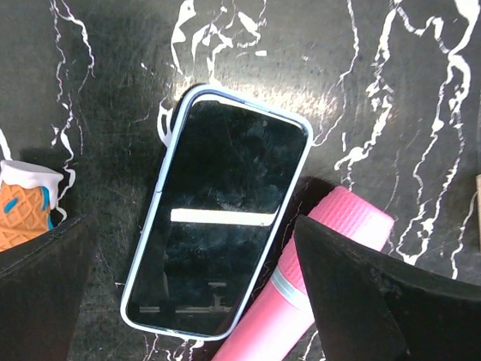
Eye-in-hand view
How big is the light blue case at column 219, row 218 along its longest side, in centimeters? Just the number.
15.2
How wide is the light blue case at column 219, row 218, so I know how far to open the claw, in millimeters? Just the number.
76
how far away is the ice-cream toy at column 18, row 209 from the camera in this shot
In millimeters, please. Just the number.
158
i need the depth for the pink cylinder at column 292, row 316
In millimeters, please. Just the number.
190
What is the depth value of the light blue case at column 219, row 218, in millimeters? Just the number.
193
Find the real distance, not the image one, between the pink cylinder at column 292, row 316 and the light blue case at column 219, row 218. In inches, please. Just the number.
2.7
